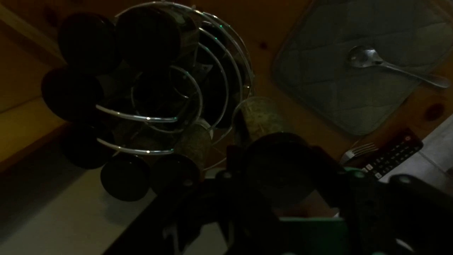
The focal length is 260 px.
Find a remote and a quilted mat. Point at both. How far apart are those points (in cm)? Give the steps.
Remote: pixel (392, 154), depth ~ 43.2 cm
Quilted mat: pixel (354, 78), depth ~ 40.0 cm
Difference across the image ~ 14.4 cm
Depth difference = 43.2 - 40.0 = 3.2 cm
Straight-line distance = sqrt(difference across the image**2 + depth difference**2) = sqrt(14.4**2 + 3.2**2) = 14.8 cm
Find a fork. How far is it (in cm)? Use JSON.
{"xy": [359, 151], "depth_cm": 45.2}
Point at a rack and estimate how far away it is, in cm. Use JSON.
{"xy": [223, 67], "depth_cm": 28.2}
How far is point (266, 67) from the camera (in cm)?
41.3
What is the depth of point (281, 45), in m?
0.399
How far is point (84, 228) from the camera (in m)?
0.344
